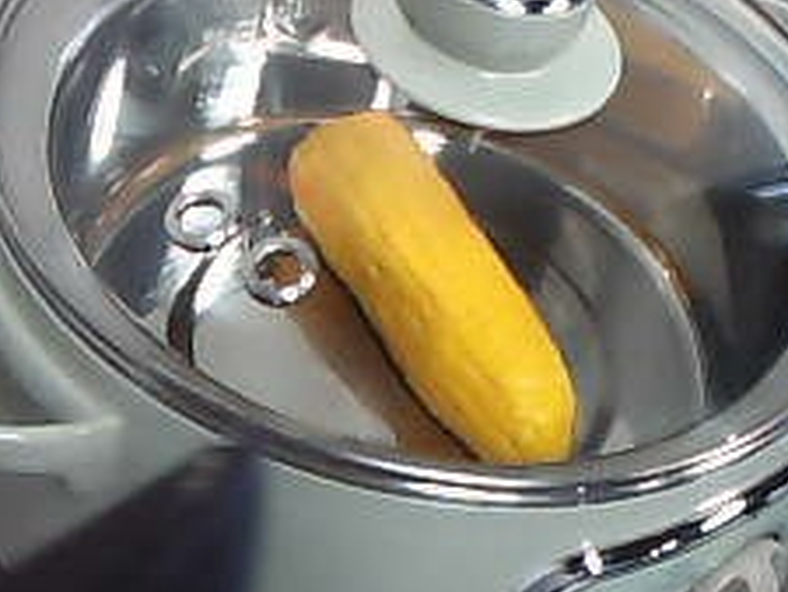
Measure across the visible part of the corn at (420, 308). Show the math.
True size ≈ 4.3 cm
Edge pixels: (377, 338), (499, 256)
Size in pixels = √((499 − 377)² + (338 − 256)²) = 147 px
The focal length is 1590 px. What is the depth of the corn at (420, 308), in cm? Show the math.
Depth = focal length × true size / size in pixels = 1590 × 4.3 / 147 = 46.5 cm
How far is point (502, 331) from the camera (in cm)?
44.7
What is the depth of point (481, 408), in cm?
44.0
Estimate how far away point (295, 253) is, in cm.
48.6
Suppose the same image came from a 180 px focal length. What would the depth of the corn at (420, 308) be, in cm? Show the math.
Depth = focal length × true size / size in pixels = 180 × 4.3 / 147 = 5.3 cm
